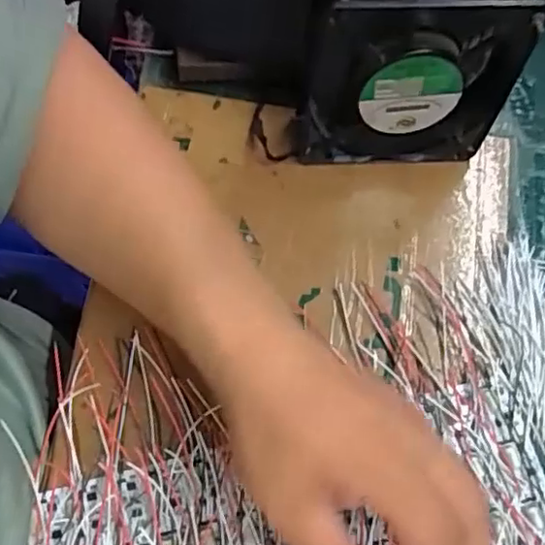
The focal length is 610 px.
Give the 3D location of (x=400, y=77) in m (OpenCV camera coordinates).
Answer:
(0.071, -0.104, 0.366)

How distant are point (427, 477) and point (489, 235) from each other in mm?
225

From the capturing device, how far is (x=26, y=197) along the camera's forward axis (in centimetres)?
36.4

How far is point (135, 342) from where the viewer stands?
362mm

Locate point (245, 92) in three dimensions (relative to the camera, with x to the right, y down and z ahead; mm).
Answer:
(-19, -120, 456)

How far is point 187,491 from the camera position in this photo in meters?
0.324

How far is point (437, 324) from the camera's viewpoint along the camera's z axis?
384 mm

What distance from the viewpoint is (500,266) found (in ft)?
1.284

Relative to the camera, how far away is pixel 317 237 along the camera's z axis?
40.4cm

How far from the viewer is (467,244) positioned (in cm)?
40.8

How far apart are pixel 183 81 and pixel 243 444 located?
293 mm

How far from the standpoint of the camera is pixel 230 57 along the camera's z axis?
0.444 m

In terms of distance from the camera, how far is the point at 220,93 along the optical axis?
1.499ft

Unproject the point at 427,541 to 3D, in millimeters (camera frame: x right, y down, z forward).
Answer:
(61, 107, 225)
